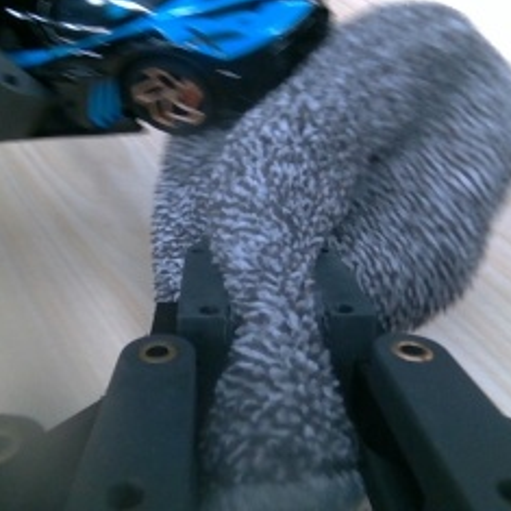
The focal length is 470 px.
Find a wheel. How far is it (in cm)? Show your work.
Location: (172, 98)
Opposite edges: (169, 59), (169, 131)
Span in the image = 131 - 59 = 72 px
Physical span: about 1.7 cm
Depth = focal length * physical span / span in the image = 470 * 1.7 / 72 = 11.1 cm
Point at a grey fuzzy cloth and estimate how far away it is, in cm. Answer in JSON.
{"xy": [366, 166], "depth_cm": 10.0}
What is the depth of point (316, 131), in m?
0.09
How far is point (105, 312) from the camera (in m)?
0.19
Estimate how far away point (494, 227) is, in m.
0.19
